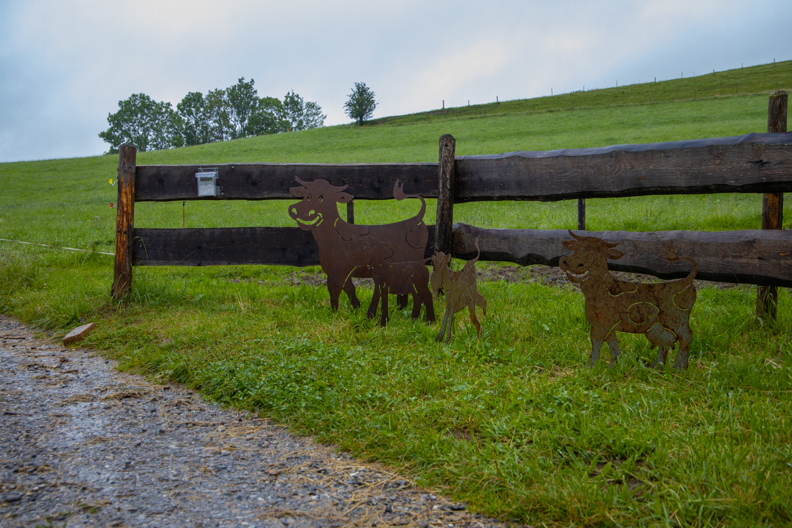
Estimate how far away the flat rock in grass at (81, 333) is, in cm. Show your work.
Edge pixels: (62, 341), (95, 325)
Real size ≈ 35.4 cm
Size in the image = sqrt((95 - 62)^2 + (341 - 325)^2) = 37 px
Focal length ≈ 510 px
Depth = focal length * real size / size in the image = 510 * 35.4 / 37 = 487.9 cm
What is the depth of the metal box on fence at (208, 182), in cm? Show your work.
Edge pixels: (206, 168), (206, 196)
Real size ≈ 32.6 cm
Size in the image = 196 - 168 = 28 px
Depth = focal length * real size / size in the image = 510 * 32.6 / 28 = 593.8 cm
